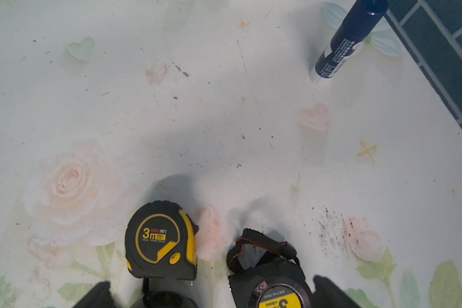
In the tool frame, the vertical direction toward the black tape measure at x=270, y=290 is down.
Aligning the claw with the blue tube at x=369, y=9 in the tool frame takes 0.136 m right and 0.108 m up.
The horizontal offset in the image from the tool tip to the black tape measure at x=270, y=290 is 0.048 m right.
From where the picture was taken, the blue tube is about 0.195 m away.
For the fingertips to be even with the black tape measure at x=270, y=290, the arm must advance 0.055 m.
